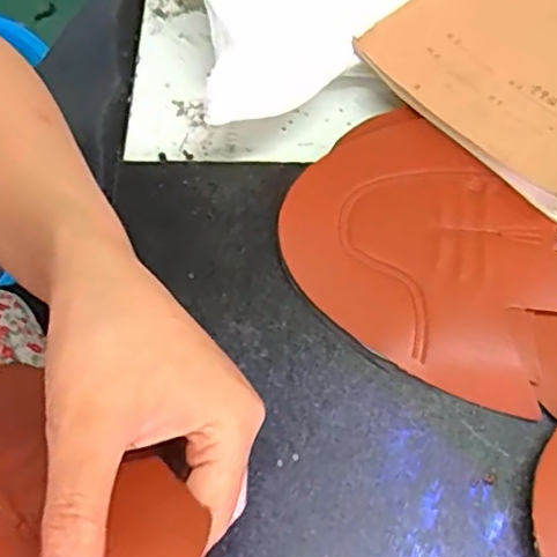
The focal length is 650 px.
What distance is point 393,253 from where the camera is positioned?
355 mm

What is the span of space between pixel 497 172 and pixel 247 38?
240 mm

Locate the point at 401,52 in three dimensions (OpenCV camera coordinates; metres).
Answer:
(0.080, -0.146, 0.410)

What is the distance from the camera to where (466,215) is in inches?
14.12

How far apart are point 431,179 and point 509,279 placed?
77mm

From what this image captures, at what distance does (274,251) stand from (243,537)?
0.491ft

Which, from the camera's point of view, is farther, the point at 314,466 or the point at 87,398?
the point at 314,466

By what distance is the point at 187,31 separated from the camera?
19.00 inches

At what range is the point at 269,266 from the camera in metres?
0.366

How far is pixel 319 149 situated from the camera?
429 mm

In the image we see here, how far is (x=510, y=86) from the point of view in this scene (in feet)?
1.258

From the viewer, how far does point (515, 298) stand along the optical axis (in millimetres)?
334

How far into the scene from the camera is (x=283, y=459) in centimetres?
31.6

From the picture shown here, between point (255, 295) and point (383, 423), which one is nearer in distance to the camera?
point (383, 423)

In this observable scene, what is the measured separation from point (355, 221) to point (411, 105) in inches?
3.63

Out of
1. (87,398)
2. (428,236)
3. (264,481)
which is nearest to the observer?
(87,398)

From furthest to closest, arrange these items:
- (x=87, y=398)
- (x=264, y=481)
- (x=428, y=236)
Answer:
(x=428, y=236)
(x=264, y=481)
(x=87, y=398)

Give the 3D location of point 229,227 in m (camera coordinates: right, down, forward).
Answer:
(-0.026, -0.030, 0.383)

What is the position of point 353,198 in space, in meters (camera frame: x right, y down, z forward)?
(0.045, -0.047, 0.378)

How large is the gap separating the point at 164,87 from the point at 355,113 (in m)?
0.129

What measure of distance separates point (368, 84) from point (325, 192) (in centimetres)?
10.7

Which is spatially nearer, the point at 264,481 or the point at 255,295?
the point at 264,481

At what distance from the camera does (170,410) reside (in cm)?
22.7
